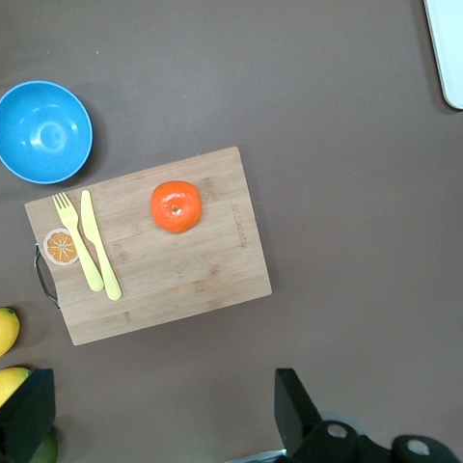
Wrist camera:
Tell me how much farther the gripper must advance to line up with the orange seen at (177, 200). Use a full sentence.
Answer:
Along the gripper's pointing direction, the orange seen at (177, 200) lies ahead of the fingertips by 34.8 cm.
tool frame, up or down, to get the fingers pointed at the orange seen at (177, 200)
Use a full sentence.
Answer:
To aim directly at the orange seen at (177, 200), the end effector must shift, in its own frame, up.
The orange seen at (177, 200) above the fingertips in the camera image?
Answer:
Yes.
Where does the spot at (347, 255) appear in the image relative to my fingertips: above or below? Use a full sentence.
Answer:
The spot at (347, 255) appears above the fingertips in the image.
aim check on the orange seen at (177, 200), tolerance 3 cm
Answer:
No
